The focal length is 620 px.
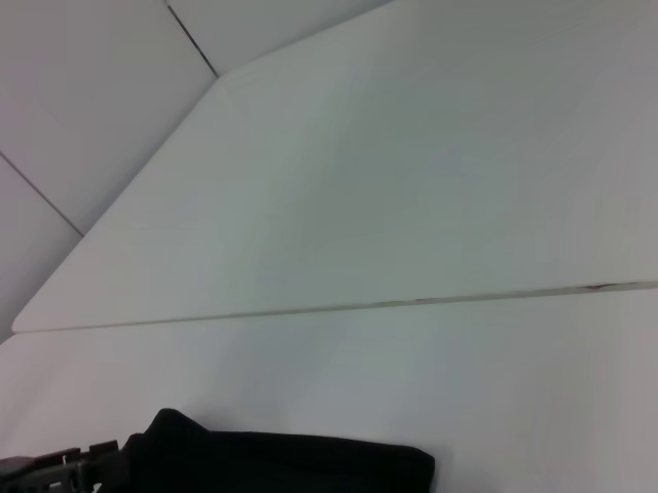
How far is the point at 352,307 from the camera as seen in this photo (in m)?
0.46

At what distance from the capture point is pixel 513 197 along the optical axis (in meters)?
0.46

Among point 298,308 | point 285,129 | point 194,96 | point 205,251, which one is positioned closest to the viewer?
point 298,308

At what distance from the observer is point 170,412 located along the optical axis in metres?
0.45

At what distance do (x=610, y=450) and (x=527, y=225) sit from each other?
0.18 m

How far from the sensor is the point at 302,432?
0.39 m

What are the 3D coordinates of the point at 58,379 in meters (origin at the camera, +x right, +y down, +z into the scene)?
(-0.273, 0.130, 0.619)

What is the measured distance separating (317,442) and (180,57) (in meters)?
0.86

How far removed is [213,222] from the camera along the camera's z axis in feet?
2.28

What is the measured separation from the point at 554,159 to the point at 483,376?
0.19m

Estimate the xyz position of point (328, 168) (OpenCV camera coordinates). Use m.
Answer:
(-0.007, -0.082, 0.643)

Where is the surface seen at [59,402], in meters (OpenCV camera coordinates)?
(-0.256, 0.143, 0.584)

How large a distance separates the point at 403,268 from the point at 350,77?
0.41 metres

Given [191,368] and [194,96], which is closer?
[191,368]

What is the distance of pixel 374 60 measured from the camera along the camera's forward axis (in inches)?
31.55

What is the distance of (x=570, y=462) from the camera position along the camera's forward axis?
293 millimetres

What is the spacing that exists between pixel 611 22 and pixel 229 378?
1.492ft

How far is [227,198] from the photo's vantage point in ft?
2.37

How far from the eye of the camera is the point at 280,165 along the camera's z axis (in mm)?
714

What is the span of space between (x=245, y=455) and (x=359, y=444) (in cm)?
8.2

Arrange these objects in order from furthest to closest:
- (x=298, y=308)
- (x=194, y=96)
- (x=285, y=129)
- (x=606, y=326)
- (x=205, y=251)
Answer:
1. (x=194, y=96)
2. (x=285, y=129)
3. (x=205, y=251)
4. (x=298, y=308)
5. (x=606, y=326)

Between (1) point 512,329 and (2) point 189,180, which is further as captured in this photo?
(2) point 189,180

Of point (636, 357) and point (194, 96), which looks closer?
point (636, 357)
